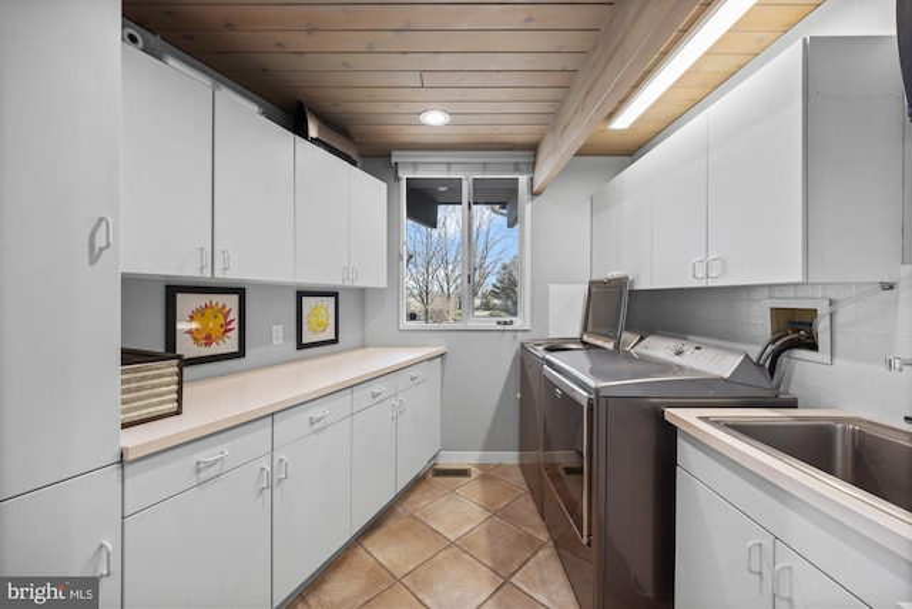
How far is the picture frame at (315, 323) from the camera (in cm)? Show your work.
Edges: (316, 291), (316, 347)
Actual size ≈ 37.5 cm
Size in the image = 347 − 291 = 56 px
Focal length ≈ 370 px
Depth = focal length × actual size / size in the image = 370 × 37.5 / 56 = 247.8 cm
